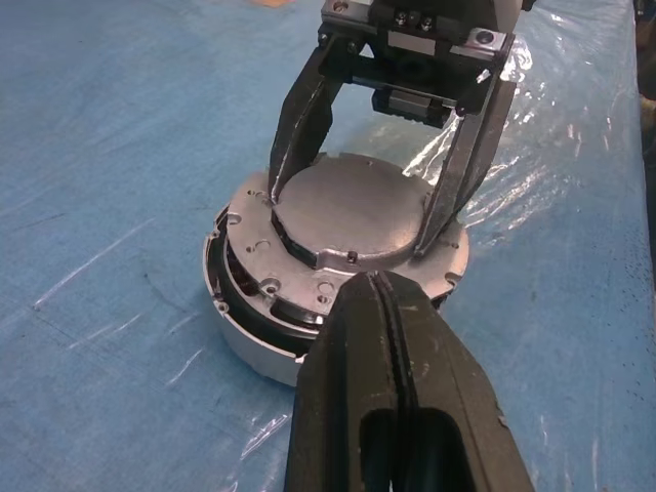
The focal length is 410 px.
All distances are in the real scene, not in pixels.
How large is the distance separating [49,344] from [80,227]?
6.3 centimetres

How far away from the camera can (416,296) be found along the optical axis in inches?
3.17

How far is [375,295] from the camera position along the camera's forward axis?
83mm

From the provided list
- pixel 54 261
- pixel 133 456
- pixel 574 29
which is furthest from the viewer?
pixel 574 29

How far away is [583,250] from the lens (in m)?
0.21

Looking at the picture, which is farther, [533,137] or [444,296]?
[533,137]

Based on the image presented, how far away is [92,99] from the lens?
26.3 centimetres

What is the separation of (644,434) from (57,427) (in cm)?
20.7

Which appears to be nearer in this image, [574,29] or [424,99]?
[424,99]

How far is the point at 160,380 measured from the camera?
0.14 meters

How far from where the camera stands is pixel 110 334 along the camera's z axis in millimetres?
154

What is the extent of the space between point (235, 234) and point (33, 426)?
0.301 feet

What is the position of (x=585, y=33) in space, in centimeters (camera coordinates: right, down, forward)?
(29.1, -24.5, 44.2)

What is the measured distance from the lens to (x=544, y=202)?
228mm

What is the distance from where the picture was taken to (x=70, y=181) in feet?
0.69

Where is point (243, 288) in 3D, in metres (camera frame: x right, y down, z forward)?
(-0.028, 0.013, 0.136)

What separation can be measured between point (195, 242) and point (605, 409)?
0.18 meters

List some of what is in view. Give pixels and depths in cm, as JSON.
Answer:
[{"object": "lid", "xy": [347, 211], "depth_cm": 14.2}, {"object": "motor housing", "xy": [247, 343], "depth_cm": 13.5}]
